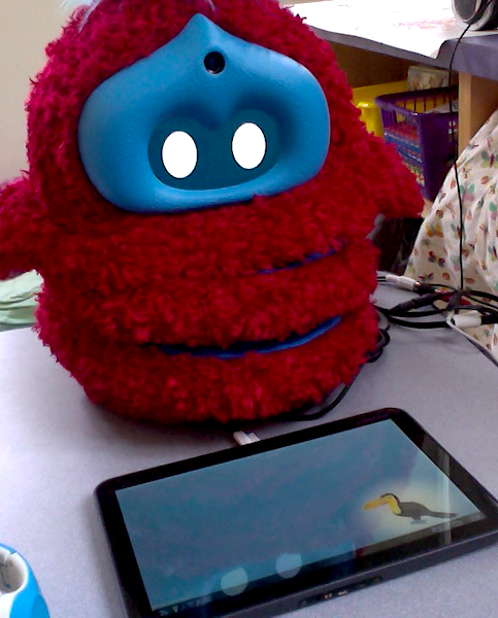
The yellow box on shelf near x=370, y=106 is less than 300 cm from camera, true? yep
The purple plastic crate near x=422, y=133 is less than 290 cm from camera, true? yep
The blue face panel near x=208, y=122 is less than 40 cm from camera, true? nope
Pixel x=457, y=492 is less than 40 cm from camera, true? nope
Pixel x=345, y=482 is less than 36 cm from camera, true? nope
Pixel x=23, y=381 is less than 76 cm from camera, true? nope
